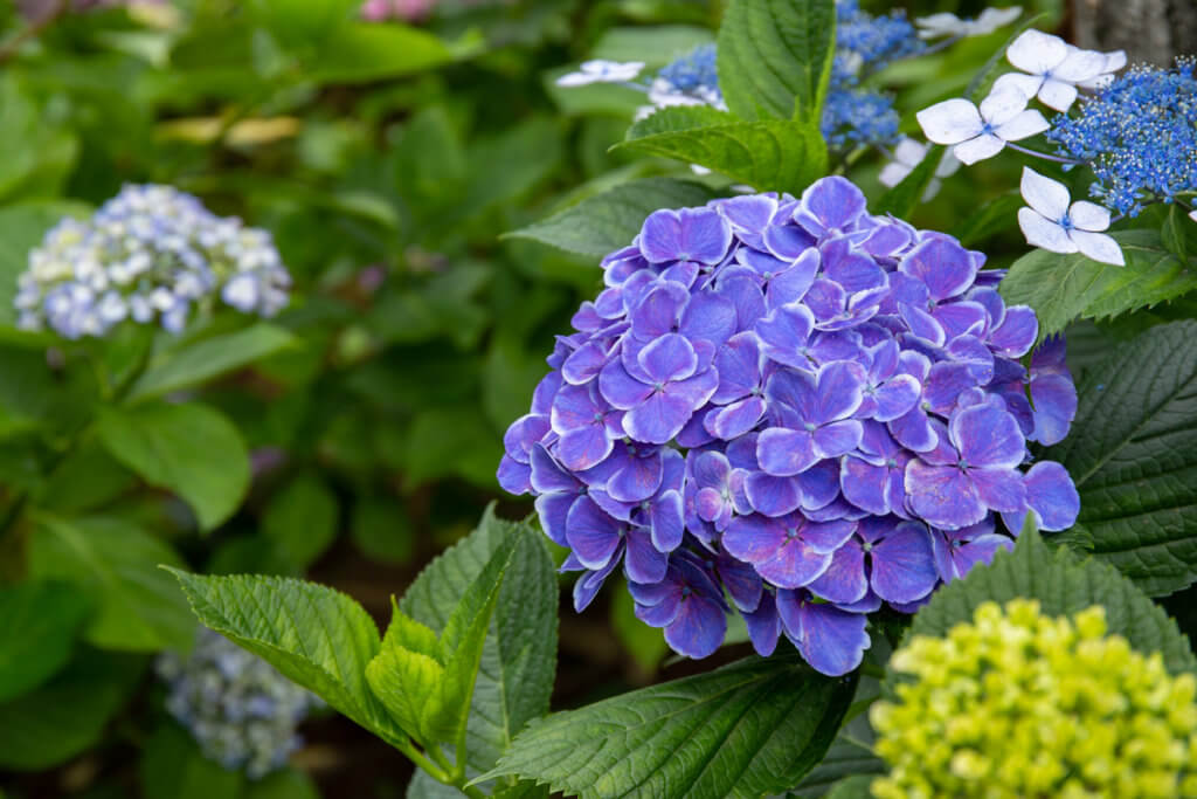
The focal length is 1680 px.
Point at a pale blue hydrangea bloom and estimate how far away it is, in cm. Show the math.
Location: (147, 266)
Opposite edges: (18, 281), (277, 254)
Size in the image = sqrt((277 - 18)**2 + (281 - 254)**2) = 260 px
True size ~ 11.7 cm
Distance from the camera = focal length * true size / size in the image = 1680 * 11.7 / 260 = 75.6 cm
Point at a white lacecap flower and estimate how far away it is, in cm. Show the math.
Location: (981, 123)
Opposite edges: (924, 130), (1046, 119)
Size in the image = sqrt((1046 - 924)**2 + (130 - 119)**2) = 122 px
True size ~ 3.8 cm
Distance from the camera = focal length * true size / size in the image = 1680 * 3.8 / 122 = 52.3 cm
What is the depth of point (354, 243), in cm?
100.3
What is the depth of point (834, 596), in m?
0.459
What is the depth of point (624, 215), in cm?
56.8
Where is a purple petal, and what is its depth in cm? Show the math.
Location: (904, 564)
Opposite edges: (894, 601), (913, 523)
Size in the image = sqrt((913 - 894)**2 + (601 - 523)**2) = 80 px
True size ~ 2.2 cm
Distance from the camera = focal length * true size / size in the image = 1680 * 2.2 / 80 = 46.2 cm
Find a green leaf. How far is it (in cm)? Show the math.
Location: (506, 634)
Opposite edges: (488, 511), (492, 765)
Size in the image = sqrt((492 - 488)**2 + (765 - 511)**2) = 254 px
True size ~ 8.4 cm
Distance from the camera = focal length * true size / size in the image = 1680 * 8.4 / 254 = 55.6 cm
